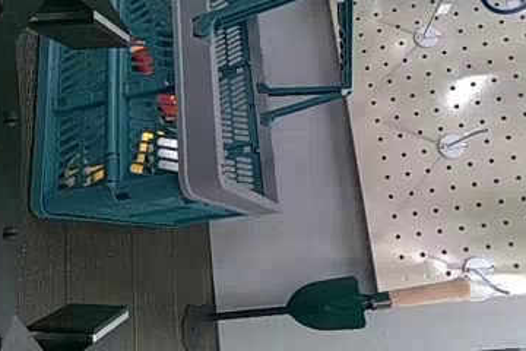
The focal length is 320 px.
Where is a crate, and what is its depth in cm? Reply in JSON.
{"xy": [152, 154], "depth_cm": 23.8}
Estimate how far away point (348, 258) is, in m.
0.489
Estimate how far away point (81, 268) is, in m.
0.281
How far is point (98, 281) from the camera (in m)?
0.299
